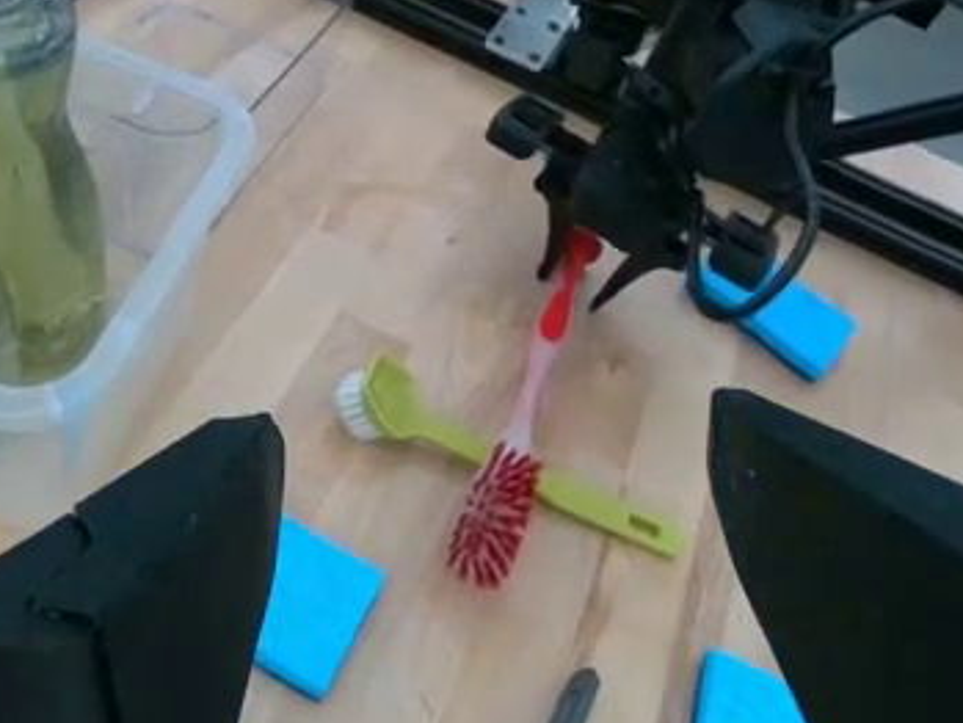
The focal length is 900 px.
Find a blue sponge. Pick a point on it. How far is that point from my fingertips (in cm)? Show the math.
Where the fingertips would meet: at (487, 424), depth ≈ 11.0 cm
Blue sponge: at (326, 580), depth ≈ 40.9 cm
Forward = object depth - fingertip depth = 40.9 - 11.0 = 29.9 cm
Right of the fingertips ≈ -4.6 cm
Down from the fingertips ≈ 12.4 cm
Total distance = √(forward² + right² + down²) = √(29.9² + (-4.6)² + 12.4²) = 32.7 cm
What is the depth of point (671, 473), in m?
0.51
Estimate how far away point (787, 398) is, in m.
0.57
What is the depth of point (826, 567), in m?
0.08
